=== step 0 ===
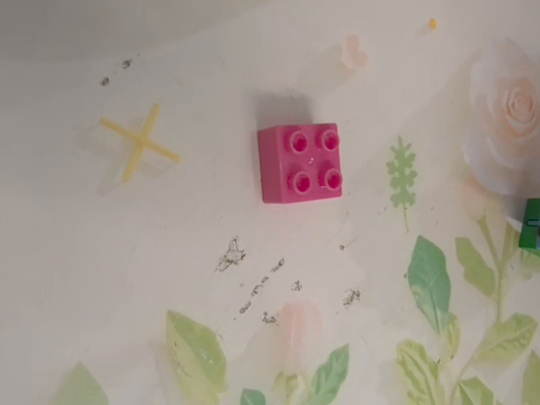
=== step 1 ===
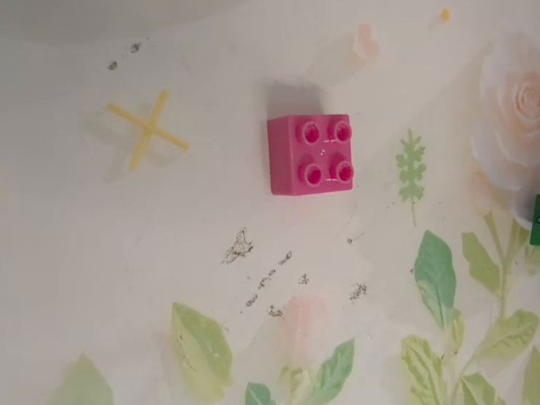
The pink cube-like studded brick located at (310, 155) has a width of 36 millimetres.
